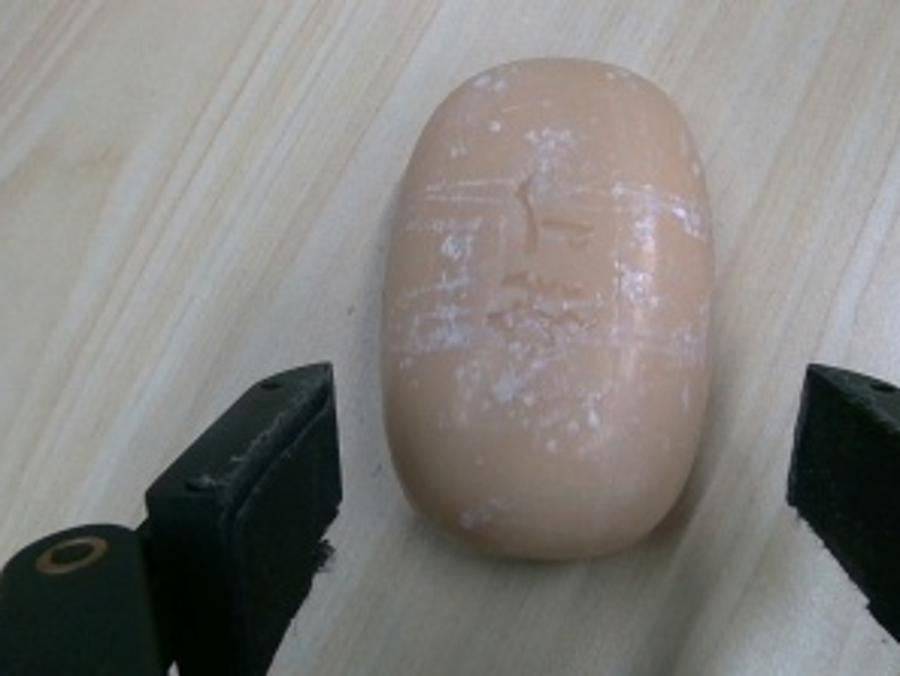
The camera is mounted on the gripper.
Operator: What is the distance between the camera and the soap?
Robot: around 10.5 centimeters
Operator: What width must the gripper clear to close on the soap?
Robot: around 5.6 centimeters
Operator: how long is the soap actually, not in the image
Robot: around 9.0 centimeters
